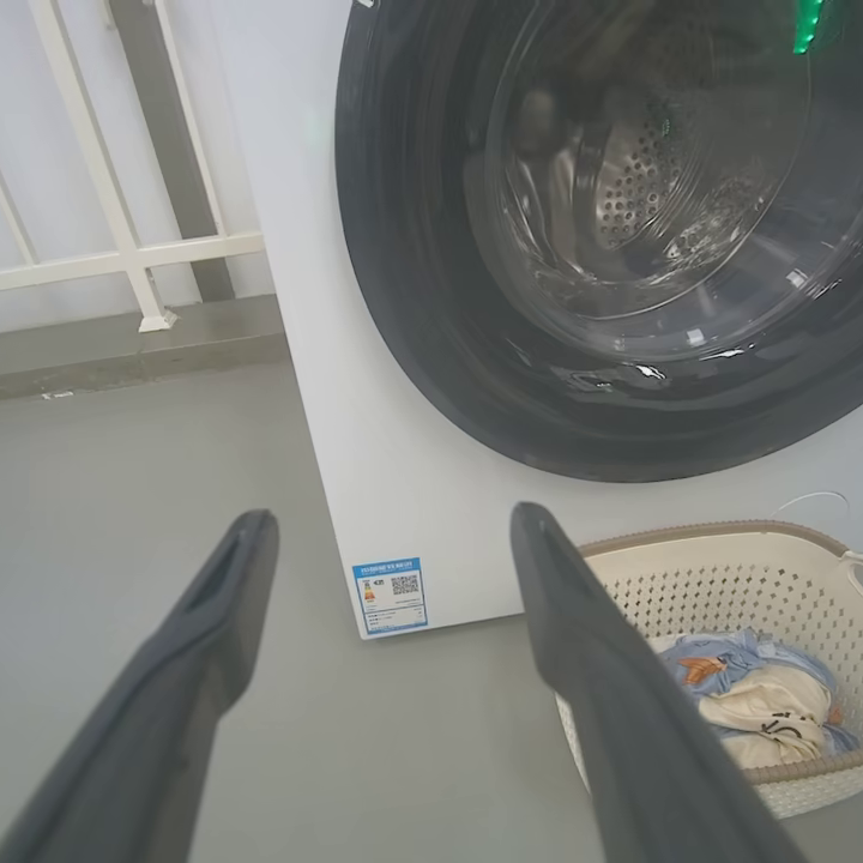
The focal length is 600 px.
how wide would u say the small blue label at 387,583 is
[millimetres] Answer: about 63mm
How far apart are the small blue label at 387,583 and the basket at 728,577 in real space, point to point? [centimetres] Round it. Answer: about 33cm
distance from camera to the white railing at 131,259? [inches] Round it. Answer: about 43in
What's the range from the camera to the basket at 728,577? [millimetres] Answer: about 569mm
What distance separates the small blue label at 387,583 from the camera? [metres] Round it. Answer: about 0.57m
